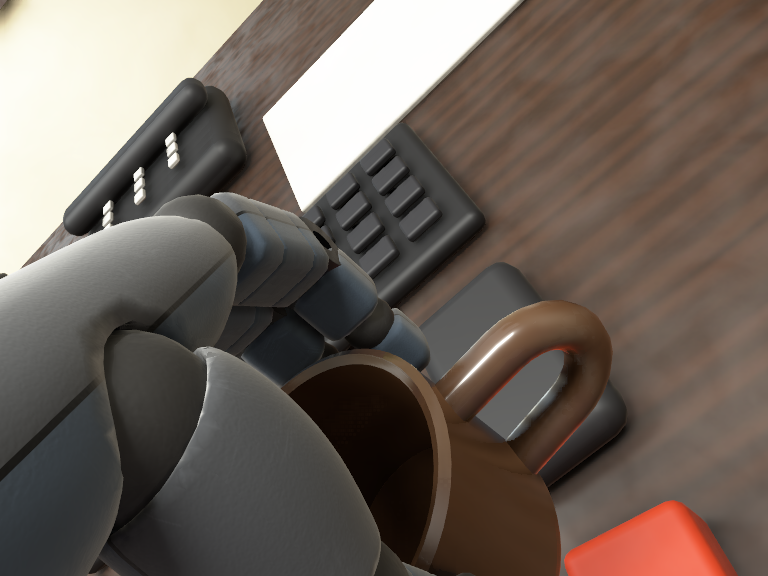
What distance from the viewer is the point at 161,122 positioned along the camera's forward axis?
30.16 inches

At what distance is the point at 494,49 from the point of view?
0.529 m

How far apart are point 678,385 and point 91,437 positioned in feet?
0.962

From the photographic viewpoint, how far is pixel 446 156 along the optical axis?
50.0 centimetres

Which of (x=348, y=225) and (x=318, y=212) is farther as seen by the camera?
(x=318, y=212)

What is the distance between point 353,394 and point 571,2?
0.439 meters

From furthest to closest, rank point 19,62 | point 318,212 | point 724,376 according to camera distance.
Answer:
point 19,62, point 318,212, point 724,376

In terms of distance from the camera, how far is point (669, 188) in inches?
13.99

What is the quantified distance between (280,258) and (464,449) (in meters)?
0.053

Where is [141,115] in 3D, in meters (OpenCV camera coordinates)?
(-0.766, -0.545, 2.016)

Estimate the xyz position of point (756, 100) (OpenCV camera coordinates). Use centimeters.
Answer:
(20.3, -10.2, 34.7)

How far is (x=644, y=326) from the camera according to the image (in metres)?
0.325

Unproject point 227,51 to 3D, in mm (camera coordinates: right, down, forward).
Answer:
(-240, -363, 980)

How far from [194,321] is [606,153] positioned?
361mm

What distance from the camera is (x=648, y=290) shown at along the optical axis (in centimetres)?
33.3

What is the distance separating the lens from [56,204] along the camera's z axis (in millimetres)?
2101

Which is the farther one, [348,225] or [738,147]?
[348,225]

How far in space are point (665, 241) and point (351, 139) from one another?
0.328 meters

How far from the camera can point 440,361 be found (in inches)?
14.27

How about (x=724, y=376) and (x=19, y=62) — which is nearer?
(x=724, y=376)

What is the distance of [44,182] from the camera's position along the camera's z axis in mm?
2046

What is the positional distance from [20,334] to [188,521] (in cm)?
2.6

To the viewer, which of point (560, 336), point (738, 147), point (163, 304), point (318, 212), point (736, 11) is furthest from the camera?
point (318, 212)
